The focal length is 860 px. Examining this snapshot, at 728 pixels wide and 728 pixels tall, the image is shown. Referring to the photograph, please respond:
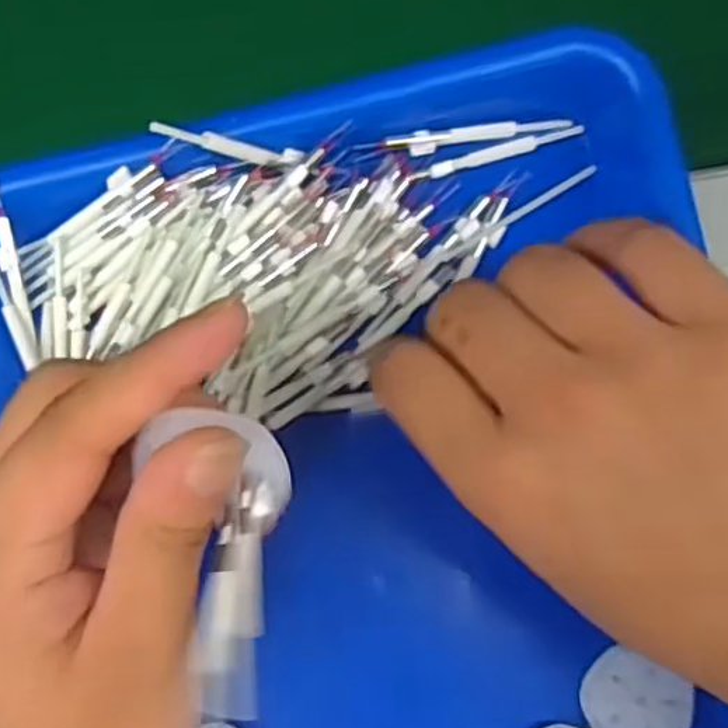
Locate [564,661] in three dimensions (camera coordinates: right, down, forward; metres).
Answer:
(0.072, 0.107, 0.310)

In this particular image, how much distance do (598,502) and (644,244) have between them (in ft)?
0.24

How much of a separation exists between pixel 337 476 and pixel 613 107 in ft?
0.51

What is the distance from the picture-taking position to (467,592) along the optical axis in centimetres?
31.9

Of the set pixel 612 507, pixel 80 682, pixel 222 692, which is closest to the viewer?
pixel 80 682

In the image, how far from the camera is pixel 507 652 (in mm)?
314

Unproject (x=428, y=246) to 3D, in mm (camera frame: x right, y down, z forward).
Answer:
(21, -40, 318)

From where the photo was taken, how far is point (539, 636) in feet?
1.03

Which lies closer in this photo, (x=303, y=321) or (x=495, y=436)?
(x=495, y=436)

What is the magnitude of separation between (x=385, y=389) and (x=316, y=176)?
0.282ft

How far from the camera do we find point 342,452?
31.4 centimetres

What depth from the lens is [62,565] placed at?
7.65 inches

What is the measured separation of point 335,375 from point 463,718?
0.14 m

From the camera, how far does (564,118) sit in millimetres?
334

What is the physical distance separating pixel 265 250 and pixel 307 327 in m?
0.03

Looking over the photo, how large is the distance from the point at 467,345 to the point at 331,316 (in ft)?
0.21

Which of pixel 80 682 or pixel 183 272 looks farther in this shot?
pixel 183 272

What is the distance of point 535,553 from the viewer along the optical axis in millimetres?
246

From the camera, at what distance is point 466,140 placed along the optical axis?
1.055ft

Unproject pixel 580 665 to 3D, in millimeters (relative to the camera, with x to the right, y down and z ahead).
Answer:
(77, 108, 309)

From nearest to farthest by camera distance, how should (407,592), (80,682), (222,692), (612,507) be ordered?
(80,682)
(612,507)
(222,692)
(407,592)

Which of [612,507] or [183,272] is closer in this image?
[612,507]

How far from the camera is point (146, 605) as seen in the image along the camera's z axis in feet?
0.62
